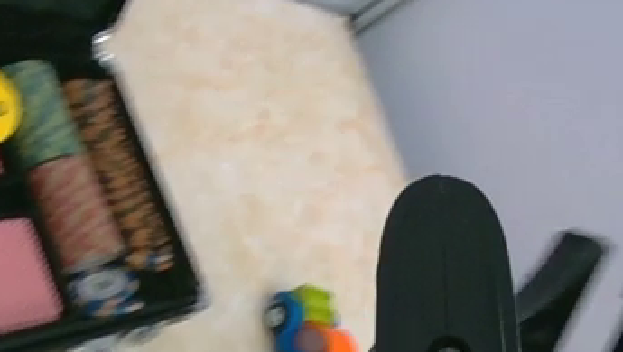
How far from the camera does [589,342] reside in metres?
0.859

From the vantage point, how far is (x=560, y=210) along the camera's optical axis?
2.924 ft

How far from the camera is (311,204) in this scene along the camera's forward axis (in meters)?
0.783

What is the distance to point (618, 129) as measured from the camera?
33.55 inches

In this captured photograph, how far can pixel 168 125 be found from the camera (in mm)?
691

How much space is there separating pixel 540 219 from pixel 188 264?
0.487 m

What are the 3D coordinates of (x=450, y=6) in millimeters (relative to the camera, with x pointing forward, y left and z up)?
(993, -177, 212)

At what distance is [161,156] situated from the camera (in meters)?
0.667

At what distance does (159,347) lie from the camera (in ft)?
1.891

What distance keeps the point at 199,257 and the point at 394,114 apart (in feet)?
1.519

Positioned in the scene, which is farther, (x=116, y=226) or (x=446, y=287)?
(x=116, y=226)

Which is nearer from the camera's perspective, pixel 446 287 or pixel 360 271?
pixel 446 287

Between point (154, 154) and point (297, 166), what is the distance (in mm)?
173

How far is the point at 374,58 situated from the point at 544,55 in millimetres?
240

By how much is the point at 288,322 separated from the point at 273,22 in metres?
0.369

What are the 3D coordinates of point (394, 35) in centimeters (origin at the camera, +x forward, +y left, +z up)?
(104.4, -11.2, 18.3)

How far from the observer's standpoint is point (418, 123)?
39.80 inches

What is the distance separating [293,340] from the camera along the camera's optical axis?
0.641 meters

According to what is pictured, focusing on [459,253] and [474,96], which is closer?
[459,253]

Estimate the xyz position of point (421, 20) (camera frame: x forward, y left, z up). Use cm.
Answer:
(101.8, -14.4, 19.8)

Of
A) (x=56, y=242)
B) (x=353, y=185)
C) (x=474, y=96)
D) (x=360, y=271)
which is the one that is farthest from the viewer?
(x=474, y=96)

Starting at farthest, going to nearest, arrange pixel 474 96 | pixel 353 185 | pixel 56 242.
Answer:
1. pixel 474 96
2. pixel 353 185
3. pixel 56 242

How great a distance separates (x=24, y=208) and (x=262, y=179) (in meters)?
0.260
